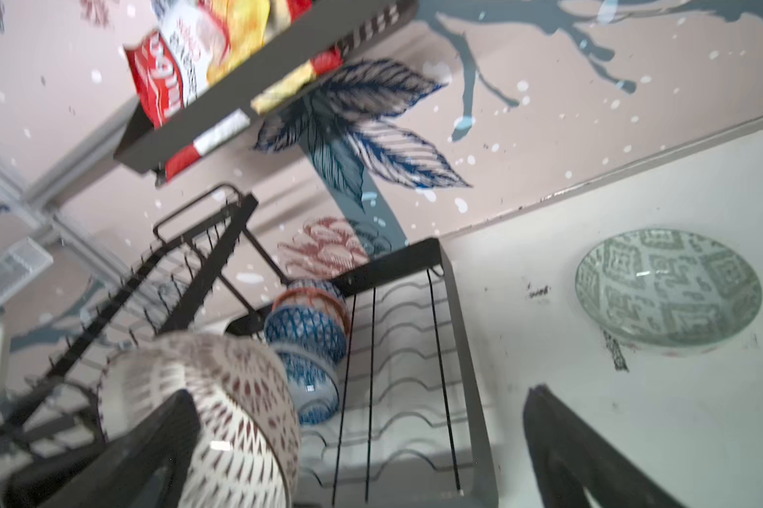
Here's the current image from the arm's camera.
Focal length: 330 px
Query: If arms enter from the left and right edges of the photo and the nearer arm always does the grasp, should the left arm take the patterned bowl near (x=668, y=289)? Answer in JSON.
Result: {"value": "no"}
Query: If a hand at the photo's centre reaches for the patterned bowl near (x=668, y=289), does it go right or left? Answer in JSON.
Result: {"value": "right"}
